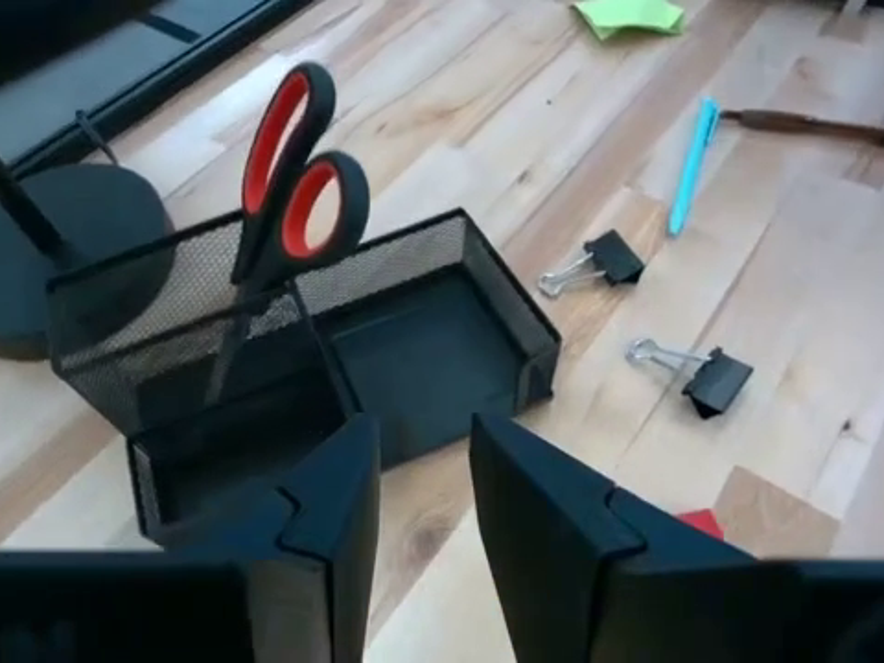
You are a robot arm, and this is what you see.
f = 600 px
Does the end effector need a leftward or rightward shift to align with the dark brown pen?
right

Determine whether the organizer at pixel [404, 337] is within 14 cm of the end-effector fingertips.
no

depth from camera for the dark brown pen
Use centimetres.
41.3 cm

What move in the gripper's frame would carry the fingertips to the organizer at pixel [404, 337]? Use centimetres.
0.6 cm to the right / 6.2 cm down / 22.4 cm forward

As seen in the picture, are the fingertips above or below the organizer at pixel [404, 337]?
below

